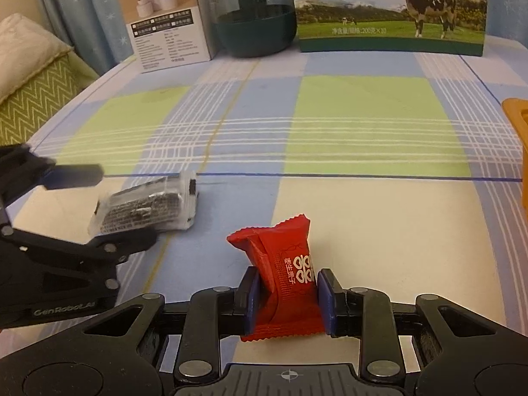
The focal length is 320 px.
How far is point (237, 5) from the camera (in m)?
0.385
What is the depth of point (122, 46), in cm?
98.9
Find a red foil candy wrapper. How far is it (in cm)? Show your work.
Position in the image: (279, 249)
Endpoints: (267, 227), (283, 336)
Apparent size = √((283 − 267)² + (336 − 227)²) = 110 px
Actual size ≈ 5.0 cm
Distance = focal length × actual size / apparent size = 320 × 5.0 / 110 = 14.5 cm
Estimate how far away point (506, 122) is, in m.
0.257
